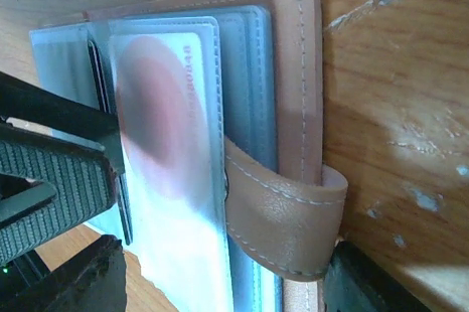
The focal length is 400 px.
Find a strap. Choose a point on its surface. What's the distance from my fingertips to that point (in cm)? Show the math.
Where the fingertips would meet: at (231, 255), depth ≈ 9.6 cm
Strap: at (284, 220), depth ≈ 8.0 cm
Ahead = object depth − fingertip depth = 8.0 − 9.6 = -1.6 cm
Right of the fingertips ≈ 1.1 cm
Down from the fingertips ≈ -1.2 cm
Total distance = √(ahead² + right² + down²) = √((-1.6)² + 1.1² + (-1.2)²) = 2.3 cm
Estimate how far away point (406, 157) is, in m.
0.077
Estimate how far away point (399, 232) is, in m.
0.082
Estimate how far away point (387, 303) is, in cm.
6.2
